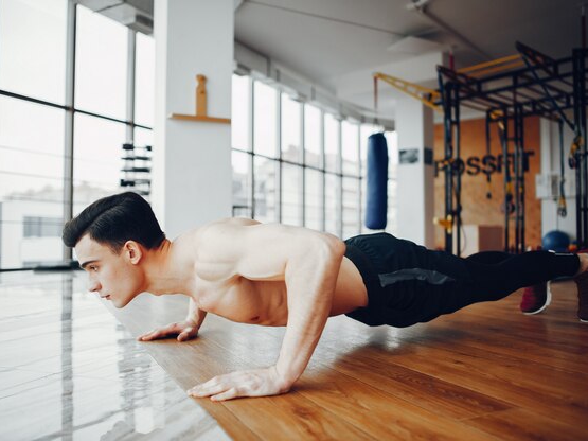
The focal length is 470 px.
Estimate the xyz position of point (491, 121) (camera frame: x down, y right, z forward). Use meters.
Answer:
(-1.29, 2.58, 6.09)

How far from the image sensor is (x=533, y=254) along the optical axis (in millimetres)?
1716

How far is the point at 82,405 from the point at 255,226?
21.6 inches

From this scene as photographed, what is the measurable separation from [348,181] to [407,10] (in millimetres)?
4455

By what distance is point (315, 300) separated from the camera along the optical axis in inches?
41.2

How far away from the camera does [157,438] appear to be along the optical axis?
838mm

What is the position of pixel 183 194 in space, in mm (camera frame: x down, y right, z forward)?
(-189, -804, 3403)

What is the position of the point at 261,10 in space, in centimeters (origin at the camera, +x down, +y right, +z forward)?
(-263, -41, 583)

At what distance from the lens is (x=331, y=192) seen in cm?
948

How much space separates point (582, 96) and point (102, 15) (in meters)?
5.22

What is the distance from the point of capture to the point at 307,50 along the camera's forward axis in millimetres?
7097

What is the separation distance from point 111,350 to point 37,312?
1.04m

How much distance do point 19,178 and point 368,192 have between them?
388 centimetres

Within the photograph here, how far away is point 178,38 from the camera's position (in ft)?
11.2

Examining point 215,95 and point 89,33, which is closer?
point 215,95

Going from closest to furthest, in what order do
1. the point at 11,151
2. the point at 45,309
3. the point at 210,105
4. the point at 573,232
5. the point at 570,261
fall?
the point at 570,261 → the point at 45,309 → the point at 210,105 → the point at 11,151 → the point at 573,232

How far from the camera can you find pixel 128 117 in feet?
19.2

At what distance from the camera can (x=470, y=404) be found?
1003mm

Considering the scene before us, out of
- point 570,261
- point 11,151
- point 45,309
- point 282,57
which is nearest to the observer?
point 570,261

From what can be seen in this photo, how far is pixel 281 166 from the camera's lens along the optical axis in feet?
26.5

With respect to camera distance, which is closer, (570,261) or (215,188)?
(570,261)

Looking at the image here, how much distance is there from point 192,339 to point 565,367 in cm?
117

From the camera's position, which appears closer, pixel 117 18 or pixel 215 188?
pixel 215 188
